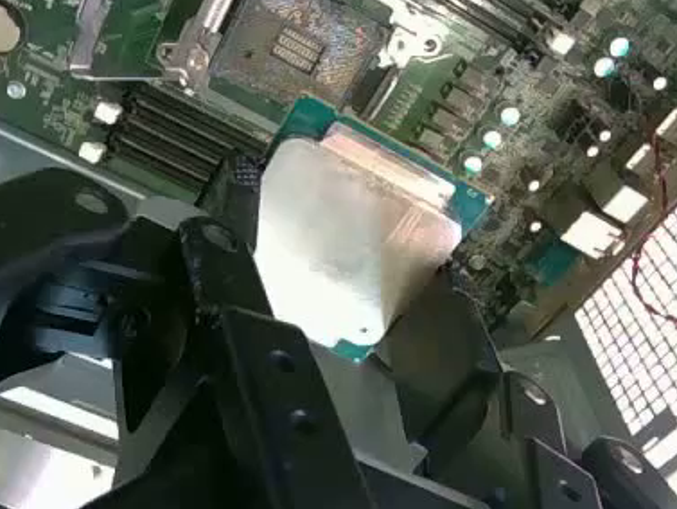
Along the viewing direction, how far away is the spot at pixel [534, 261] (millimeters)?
358 mm
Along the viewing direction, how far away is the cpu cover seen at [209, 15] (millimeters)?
283 mm
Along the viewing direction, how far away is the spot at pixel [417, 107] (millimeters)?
313 mm
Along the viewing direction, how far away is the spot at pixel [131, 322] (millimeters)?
105 mm
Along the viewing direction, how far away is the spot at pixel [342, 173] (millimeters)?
144 mm
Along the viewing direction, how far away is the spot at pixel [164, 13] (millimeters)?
287 mm
